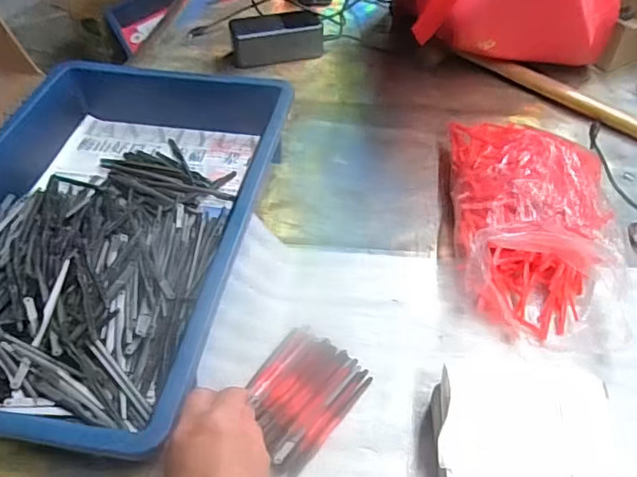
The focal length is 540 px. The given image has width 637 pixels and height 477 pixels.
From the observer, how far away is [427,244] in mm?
555

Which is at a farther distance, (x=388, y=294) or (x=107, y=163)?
(x=107, y=163)

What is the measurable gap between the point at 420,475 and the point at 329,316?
160mm

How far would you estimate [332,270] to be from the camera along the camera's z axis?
0.533 metres

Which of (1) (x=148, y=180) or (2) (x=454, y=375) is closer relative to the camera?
(2) (x=454, y=375)

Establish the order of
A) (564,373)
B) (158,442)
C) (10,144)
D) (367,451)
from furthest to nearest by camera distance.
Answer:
(10,144)
(564,373)
(367,451)
(158,442)

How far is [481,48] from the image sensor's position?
2.308ft

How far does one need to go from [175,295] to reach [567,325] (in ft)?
1.135

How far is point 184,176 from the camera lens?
60.5 centimetres

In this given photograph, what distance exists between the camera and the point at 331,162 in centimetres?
64.4

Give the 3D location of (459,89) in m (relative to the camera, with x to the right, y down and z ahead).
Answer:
(0.194, -0.206, 0.741)

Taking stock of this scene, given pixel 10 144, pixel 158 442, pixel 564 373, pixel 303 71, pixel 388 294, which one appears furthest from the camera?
pixel 303 71

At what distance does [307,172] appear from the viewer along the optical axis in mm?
630

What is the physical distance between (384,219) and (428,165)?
0.100m

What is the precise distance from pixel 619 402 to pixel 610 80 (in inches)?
20.87

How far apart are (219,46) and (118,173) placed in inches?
11.80

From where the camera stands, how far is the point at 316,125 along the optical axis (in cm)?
68.6

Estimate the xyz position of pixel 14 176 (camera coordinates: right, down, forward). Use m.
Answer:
(-0.326, -0.066, 0.586)

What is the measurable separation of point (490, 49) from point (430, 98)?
3.81 inches

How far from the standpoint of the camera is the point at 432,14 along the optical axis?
1.984 ft

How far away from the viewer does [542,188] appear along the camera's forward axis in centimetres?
50.0

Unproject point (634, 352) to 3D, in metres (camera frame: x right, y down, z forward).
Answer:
(0.275, 0.099, 0.462)

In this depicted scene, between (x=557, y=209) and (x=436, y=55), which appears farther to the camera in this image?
(x=436, y=55)
